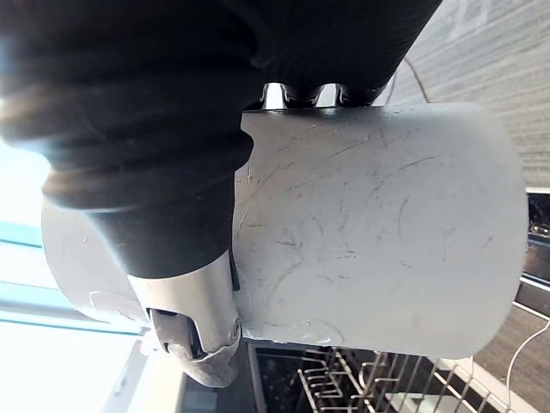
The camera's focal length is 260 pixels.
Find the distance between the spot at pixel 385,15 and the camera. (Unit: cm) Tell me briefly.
Roughly 5.2 cm from the viewpoint.

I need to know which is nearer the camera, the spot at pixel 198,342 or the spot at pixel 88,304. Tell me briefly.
Looks like the spot at pixel 198,342.

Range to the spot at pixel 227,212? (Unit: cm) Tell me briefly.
The depth is 6.4 cm.

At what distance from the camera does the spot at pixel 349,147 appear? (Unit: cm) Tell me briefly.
Estimated at 7.9 cm.

